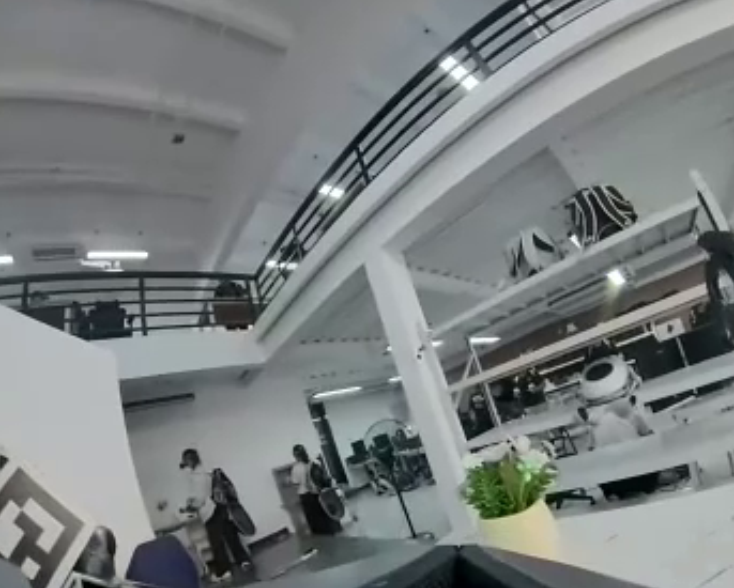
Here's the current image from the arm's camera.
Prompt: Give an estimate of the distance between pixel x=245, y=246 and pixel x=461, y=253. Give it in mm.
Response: Roughly 6066 mm

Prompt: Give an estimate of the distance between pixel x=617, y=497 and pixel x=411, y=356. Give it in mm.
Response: Roughly 1969 mm

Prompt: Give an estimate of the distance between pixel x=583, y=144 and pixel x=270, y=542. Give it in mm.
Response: Roughly 5831 mm

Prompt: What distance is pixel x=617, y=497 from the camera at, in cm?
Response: Roughly 158.2 cm

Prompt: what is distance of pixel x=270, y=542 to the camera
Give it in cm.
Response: Roughly 383.5 cm

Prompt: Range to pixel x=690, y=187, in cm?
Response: Roughly 247.4 cm

